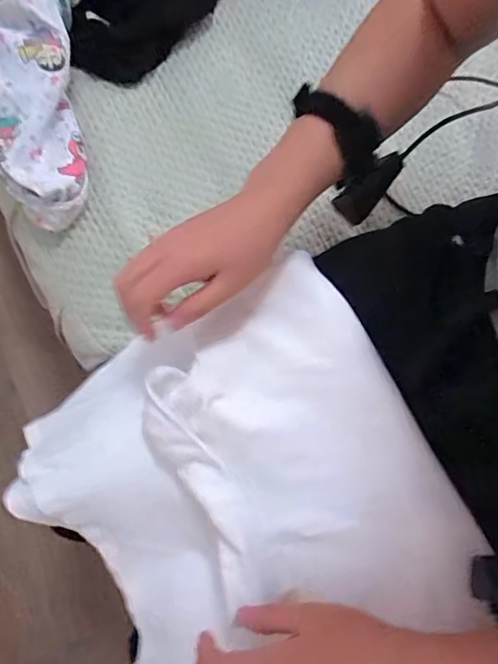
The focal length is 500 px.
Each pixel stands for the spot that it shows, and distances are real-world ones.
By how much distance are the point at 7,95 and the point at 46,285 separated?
19.7cm

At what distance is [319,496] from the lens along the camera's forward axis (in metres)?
0.404

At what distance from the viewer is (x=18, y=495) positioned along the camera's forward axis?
481mm

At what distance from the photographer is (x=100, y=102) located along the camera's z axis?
62.7 cm

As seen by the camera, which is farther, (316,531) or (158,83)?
(158,83)

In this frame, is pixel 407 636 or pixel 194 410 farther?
pixel 194 410

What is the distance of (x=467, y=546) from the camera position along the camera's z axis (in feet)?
1.149

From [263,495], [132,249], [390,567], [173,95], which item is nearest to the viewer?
[390,567]

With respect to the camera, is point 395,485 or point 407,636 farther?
point 395,485

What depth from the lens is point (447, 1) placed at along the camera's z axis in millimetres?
372

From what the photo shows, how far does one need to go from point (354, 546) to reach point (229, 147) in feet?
1.526

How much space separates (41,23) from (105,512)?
0.519 meters

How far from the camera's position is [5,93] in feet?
1.812

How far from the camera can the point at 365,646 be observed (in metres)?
0.305

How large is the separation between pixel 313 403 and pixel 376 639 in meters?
0.186

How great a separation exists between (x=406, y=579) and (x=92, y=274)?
1.429 feet

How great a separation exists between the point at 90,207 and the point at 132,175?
6.1 centimetres

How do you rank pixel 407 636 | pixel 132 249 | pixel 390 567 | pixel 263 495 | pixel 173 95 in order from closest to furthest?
1. pixel 407 636
2. pixel 390 567
3. pixel 263 495
4. pixel 132 249
5. pixel 173 95

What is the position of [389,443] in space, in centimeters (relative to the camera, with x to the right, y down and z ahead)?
(12.1, 9.7, 41.2)

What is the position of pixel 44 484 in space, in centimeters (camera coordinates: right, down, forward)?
(-18.6, 14.2, 47.1)

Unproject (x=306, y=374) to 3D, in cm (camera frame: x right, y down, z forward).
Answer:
(5.3, 3.9, 43.9)

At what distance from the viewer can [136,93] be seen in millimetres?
636

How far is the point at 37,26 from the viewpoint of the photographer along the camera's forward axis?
1.890 feet
